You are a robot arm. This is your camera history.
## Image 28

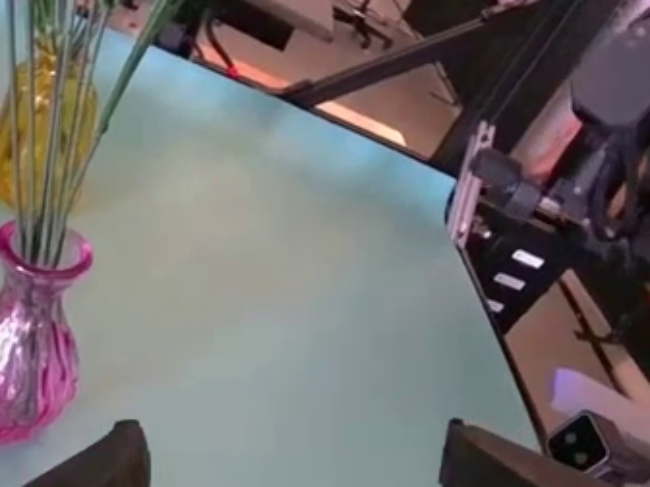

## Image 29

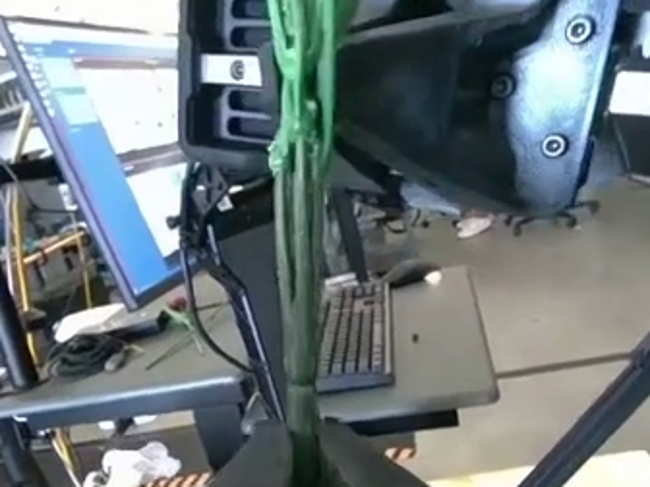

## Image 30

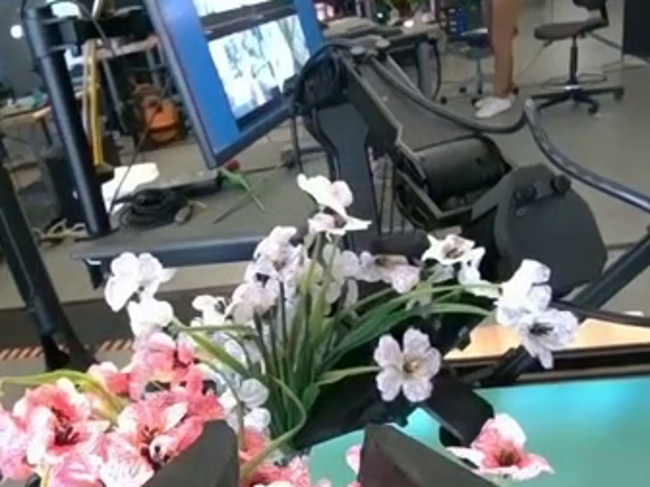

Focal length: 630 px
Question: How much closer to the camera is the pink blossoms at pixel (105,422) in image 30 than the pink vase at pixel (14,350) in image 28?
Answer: 1.8 inches

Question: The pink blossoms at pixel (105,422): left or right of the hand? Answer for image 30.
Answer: left

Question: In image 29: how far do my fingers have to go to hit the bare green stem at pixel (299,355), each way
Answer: left: 0.1 inches, up: 0.8 inches and back: 0.2 inches

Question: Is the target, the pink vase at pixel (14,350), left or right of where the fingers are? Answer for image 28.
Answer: left

